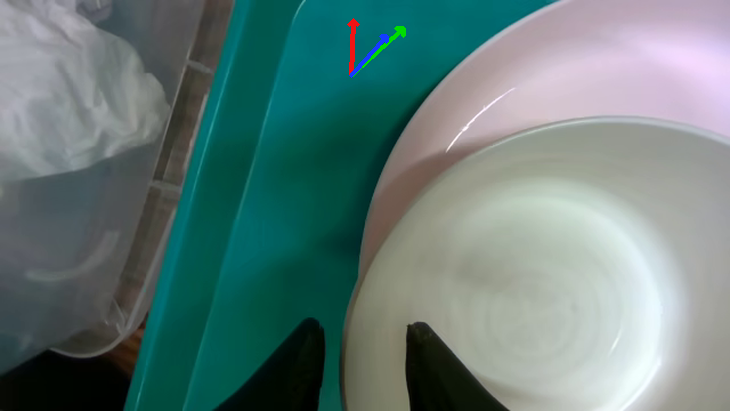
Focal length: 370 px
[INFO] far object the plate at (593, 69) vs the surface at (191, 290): the surface at (191, 290)
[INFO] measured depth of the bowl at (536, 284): 4.8 inches
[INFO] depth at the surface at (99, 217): 5.4 inches
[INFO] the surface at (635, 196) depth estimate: 4.4 inches
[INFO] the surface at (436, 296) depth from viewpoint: 4.8 inches
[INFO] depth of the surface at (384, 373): 4.3 inches
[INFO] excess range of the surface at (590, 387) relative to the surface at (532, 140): 0.8 inches
